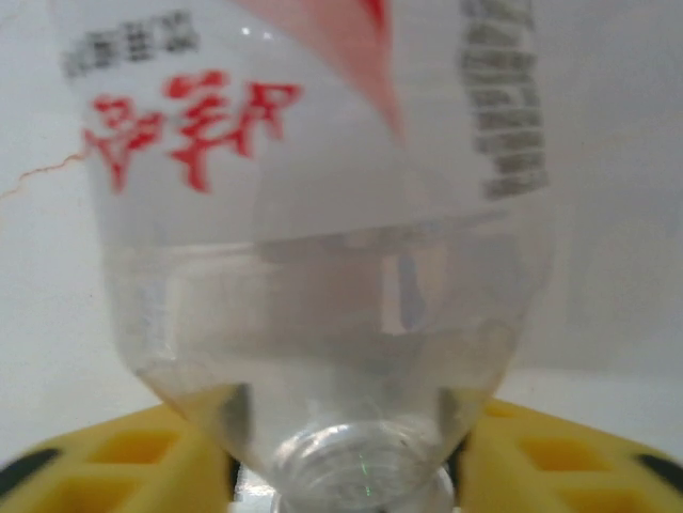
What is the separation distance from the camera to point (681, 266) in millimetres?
102

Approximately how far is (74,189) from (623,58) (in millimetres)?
136

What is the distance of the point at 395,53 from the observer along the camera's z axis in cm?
9.6

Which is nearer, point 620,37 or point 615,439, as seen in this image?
point 615,439

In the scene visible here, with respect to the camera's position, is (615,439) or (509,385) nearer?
(615,439)

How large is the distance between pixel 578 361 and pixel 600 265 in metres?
0.025

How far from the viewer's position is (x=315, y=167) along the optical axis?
99 mm

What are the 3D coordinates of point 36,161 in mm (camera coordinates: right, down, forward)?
(-76, -24, 104)

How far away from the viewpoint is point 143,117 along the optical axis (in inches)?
3.99

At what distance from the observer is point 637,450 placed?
65 millimetres

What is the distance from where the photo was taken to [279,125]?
0.098 metres

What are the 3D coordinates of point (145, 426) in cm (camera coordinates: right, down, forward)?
(-3.4, 3.0, 7.2)

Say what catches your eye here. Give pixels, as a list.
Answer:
- clear bottle (321, 268)

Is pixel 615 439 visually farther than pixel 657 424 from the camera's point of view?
No

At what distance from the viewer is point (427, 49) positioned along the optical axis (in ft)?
0.317

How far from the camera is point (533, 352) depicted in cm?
10.6

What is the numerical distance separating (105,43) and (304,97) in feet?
0.165

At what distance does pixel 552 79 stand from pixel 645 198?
0.119 ft
